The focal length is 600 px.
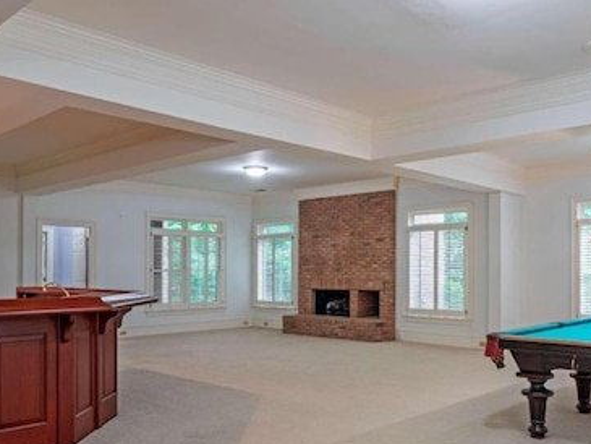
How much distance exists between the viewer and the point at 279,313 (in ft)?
40.3

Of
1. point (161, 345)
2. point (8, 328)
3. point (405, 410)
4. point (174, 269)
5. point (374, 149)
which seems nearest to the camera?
point (8, 328)

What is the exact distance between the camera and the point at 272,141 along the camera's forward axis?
18.8ft

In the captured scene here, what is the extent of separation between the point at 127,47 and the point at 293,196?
7.56 meters

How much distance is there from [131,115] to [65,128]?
2605mm

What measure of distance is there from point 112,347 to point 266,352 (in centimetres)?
378

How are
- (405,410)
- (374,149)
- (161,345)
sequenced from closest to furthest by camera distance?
(405,410) < (374,149) < (161,345)

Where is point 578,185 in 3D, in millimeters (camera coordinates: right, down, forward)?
(4134, -544, 8323)

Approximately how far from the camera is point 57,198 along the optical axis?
34.2ft

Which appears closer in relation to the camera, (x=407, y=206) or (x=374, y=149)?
(x=374, y=149)

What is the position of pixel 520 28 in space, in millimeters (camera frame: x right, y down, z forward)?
(1503, -1288, 3928)

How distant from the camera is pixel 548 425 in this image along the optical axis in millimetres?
4362

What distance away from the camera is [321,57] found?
4644 millimetres

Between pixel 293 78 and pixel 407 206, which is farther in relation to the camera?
pixel 407 206

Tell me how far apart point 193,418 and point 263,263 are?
7.79m

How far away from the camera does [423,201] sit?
985cm

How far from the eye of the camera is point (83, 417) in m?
4.48

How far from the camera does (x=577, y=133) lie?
5.10 metres

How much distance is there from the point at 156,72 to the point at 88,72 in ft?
1.68

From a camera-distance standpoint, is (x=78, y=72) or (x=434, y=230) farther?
(x=434, y=230)

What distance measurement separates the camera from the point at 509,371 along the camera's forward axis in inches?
263

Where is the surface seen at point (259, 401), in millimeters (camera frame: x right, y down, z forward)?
(-318, 1656, 5507)

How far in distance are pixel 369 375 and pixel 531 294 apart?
11.5 ft
